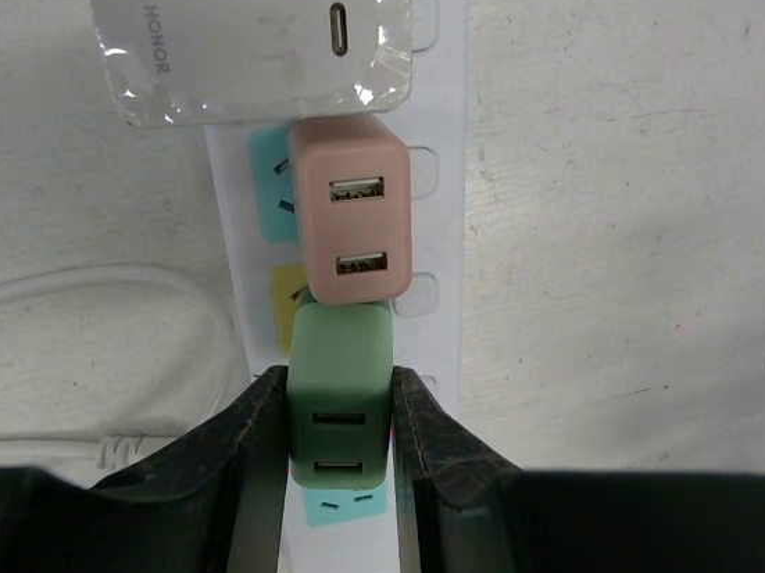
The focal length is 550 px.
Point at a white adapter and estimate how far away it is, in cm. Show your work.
Pixel: (196, 50)
Endpoints: (102, 53), (410, 53)
Apparent span = 410 − 102 = 308 px
Physical span ≈ 5.4 cm
Distance = focal length × physical span ÷ apparent span = 550 × 5.4 ÷ 308 = 9.6 cm
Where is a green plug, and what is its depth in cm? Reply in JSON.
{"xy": [340, 355], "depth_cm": 13.4}
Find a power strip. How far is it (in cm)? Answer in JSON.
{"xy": [340, 539], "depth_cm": 23.5}
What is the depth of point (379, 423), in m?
0.133
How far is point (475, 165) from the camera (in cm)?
20.3
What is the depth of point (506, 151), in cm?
20.2
